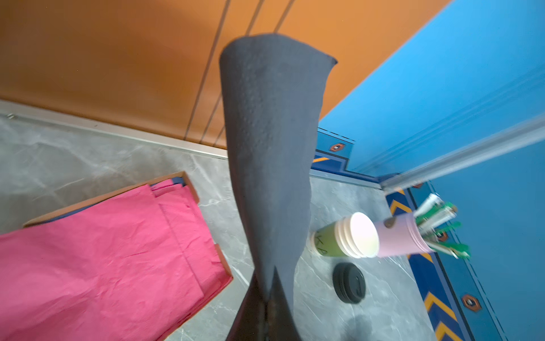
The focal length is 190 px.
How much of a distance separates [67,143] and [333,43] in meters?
0.478

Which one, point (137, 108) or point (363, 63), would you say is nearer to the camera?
point (363, 63)

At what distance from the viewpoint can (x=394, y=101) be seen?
0.432 m

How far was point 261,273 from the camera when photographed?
0.078 metres

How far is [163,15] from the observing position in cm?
24.7

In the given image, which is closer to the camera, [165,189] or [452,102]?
[165,189]

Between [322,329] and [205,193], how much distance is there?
1.286 ft

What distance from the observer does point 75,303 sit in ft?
0.788

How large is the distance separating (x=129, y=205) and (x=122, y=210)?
1.1 cm

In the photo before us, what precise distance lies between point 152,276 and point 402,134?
67.2 cm

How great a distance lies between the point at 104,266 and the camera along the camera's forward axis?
10.61 inches

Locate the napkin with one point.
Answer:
(271,147)

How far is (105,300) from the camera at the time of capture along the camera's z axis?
0.257m

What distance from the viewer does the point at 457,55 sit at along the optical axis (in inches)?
13.62

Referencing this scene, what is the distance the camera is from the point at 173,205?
13.36 inches

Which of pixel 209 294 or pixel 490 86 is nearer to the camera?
pixel 209 294

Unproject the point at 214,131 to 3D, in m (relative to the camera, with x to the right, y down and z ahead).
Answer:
(-0.124, -0.081, 0.456)

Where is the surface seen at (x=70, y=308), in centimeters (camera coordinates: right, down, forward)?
(-24.1, 16.3, 23.5)
